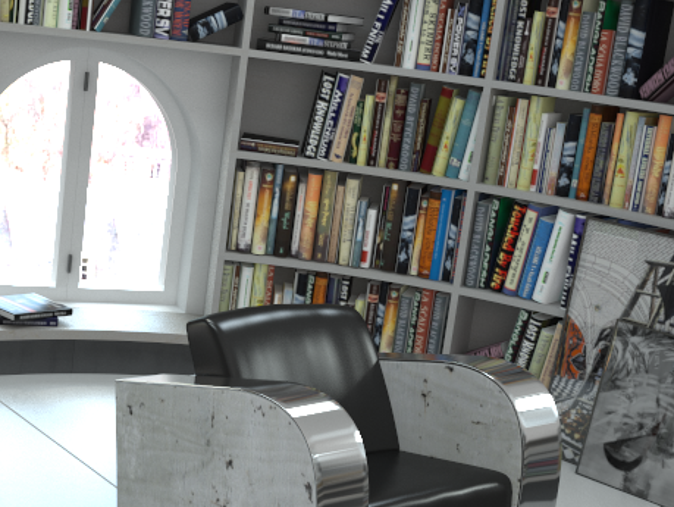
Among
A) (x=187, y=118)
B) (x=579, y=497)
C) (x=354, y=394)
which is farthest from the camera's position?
(x=187, y=118)

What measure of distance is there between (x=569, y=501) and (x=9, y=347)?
207 centimetres

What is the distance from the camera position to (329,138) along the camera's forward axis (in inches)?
195

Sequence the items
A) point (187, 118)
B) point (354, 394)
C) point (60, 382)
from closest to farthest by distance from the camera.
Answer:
point (354, 394)
point (60, 382)
point (187, 118)

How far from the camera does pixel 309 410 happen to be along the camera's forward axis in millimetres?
2687

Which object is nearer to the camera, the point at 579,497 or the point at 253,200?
the point at 579,497

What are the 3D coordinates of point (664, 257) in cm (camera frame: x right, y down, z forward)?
(110, 2, 446)

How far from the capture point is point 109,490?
381 centimetres

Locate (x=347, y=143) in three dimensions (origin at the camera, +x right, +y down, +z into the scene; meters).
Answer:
(0.04, -0.42, 4.96)

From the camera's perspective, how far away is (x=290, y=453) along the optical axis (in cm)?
265

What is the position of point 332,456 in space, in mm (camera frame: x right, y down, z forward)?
(-10, 412, 2640)

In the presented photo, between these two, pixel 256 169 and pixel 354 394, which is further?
pixel 256 169

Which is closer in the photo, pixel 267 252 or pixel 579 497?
pixel 579 497

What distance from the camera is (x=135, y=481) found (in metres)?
3.05

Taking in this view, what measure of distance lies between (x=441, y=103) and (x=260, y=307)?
1859mm

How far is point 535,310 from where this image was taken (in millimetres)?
4801

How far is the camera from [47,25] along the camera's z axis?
15.1ft

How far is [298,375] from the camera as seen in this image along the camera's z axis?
10.5 ft

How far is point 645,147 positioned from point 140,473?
7.71 ft

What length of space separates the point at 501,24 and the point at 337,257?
1.06 meters

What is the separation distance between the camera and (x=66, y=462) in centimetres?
398

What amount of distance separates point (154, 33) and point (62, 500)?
6.11 ft

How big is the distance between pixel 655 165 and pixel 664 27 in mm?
501
